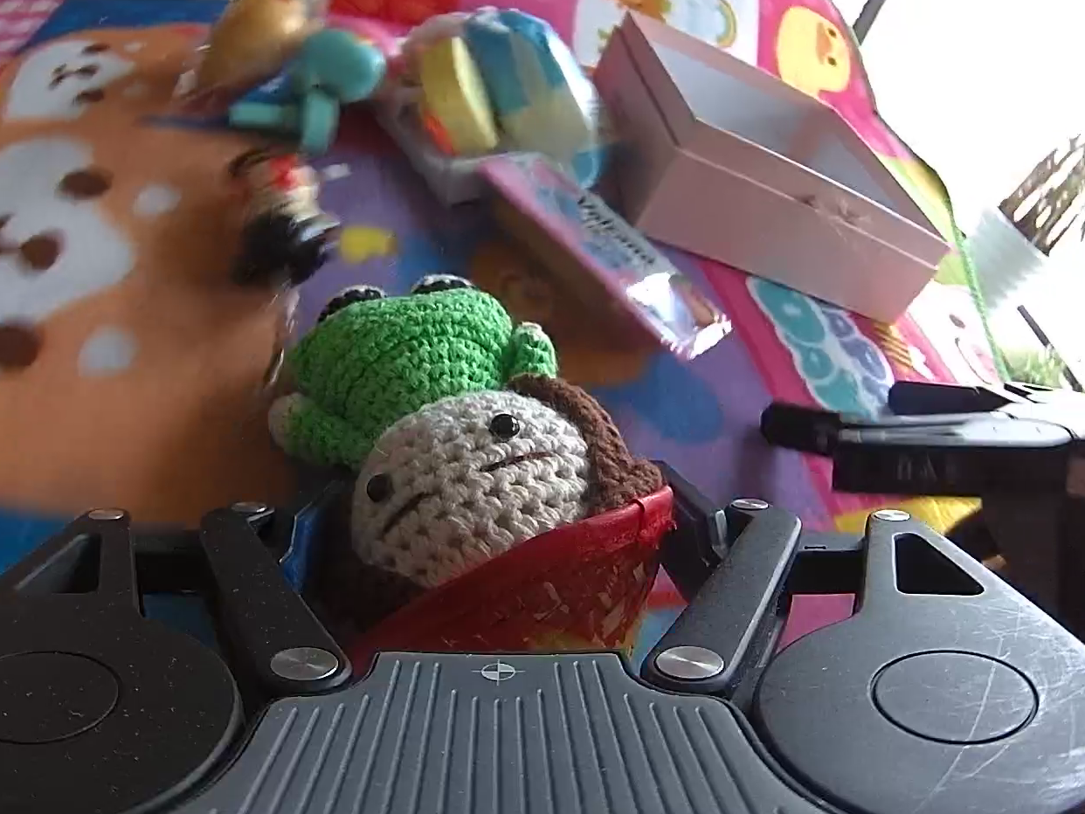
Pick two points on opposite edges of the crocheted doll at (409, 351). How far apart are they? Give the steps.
True size: about 6.3 cm
Edges: (269, 419), (501, 307)
Size in the image = sqrt((501 - 269)^2 + (419 - 307)^2) = 258 px
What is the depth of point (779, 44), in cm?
57.5
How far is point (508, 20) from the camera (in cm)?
30.2
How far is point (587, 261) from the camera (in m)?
0.25
